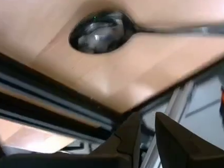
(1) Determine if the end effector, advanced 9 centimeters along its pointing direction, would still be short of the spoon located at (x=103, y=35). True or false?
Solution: False
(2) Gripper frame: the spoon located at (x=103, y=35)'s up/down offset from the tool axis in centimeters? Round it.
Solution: 5 up
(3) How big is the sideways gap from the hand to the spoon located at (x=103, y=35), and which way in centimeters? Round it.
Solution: 3 left
